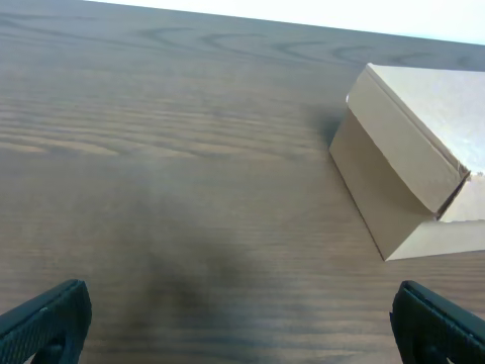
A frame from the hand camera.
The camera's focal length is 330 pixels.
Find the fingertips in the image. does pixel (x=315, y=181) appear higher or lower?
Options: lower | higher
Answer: higher
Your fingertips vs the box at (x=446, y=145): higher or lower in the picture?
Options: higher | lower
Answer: lower
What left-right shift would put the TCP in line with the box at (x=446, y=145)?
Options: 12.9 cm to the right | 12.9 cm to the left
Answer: 12.9 cm to the right
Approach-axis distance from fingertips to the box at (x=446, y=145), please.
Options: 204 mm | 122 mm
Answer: 122 mm
